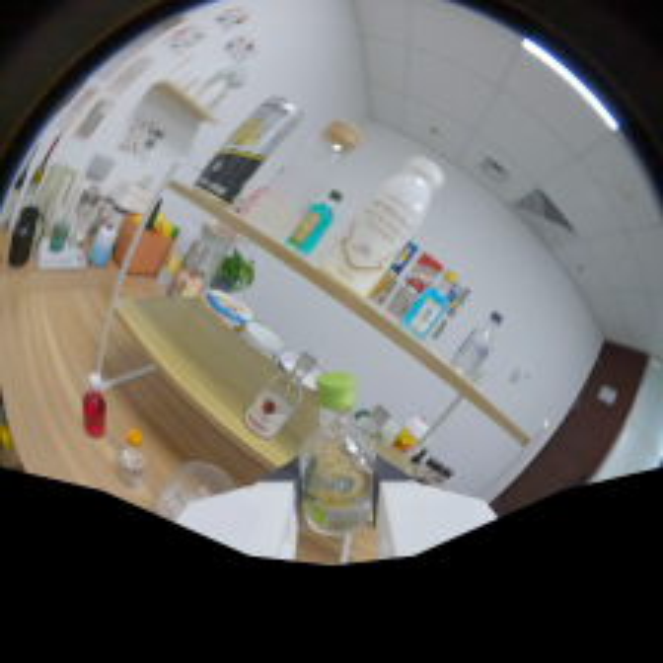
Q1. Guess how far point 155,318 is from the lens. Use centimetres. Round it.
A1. 29 centimetres

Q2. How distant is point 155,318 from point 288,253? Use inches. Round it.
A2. 9 inches

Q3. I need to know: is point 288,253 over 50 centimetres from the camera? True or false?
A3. False

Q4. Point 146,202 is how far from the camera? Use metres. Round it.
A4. 0.63 metres

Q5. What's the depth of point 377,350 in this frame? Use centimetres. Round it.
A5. 202 centimetres

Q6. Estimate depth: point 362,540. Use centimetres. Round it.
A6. 35 centimetres

